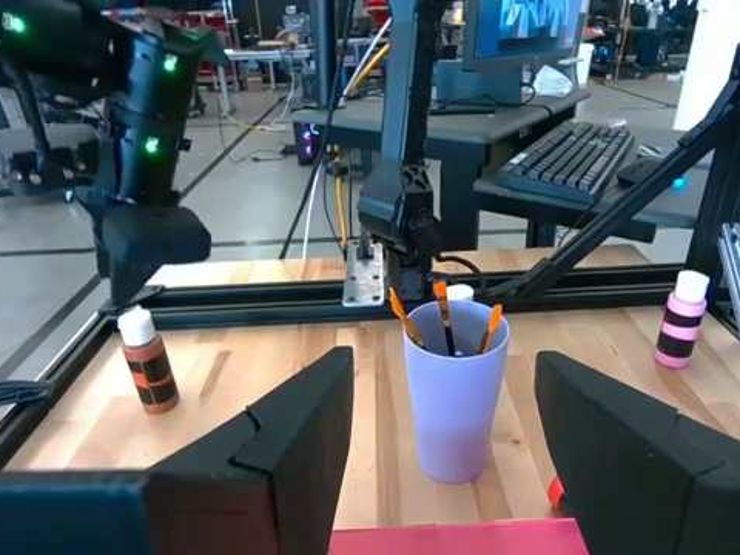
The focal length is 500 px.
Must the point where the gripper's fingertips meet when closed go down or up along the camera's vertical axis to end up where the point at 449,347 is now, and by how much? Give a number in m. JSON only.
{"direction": "down", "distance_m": 0.034}

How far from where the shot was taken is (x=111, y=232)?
13.24 inches

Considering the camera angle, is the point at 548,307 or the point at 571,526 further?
the point at 548,307

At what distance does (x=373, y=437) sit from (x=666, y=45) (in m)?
5.584

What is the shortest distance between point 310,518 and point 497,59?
3.118ft

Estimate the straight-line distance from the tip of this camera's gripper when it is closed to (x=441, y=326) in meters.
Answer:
0.282

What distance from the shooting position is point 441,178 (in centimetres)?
89.9

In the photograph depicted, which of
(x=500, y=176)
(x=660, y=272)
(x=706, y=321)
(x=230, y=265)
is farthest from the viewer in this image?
(x=500, y=176)

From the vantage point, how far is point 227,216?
10.677 feet

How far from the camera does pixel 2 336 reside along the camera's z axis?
2223mm

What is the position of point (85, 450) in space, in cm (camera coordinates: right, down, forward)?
(-24.8, 15.2, 44.7)

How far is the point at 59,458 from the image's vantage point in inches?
17.39

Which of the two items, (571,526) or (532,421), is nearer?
(571,526)

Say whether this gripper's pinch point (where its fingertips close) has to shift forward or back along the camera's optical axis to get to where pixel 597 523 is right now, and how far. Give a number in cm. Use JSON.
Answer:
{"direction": "back", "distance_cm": 3.1}

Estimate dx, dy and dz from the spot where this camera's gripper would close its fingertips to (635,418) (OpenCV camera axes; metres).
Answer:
(0.022, 0.001, -0.038)

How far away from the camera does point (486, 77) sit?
1.019 m

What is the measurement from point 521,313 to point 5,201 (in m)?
4.334

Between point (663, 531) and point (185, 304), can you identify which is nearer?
point (663, 531)

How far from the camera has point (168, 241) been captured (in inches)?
13.38

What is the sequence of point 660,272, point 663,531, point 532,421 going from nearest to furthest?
point 663,531
point 532,421
point 660,272

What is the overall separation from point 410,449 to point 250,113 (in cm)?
537.6

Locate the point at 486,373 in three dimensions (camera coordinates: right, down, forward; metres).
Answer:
(0.080, 0.066, 0.336)

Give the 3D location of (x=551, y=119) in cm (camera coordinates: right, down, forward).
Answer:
(38.0, -33.1, 102.3)

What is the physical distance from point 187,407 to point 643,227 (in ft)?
2.157

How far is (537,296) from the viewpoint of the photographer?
59.7 centimetres

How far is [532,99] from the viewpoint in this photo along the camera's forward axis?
3.508 feet

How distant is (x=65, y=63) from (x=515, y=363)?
1.478 ft
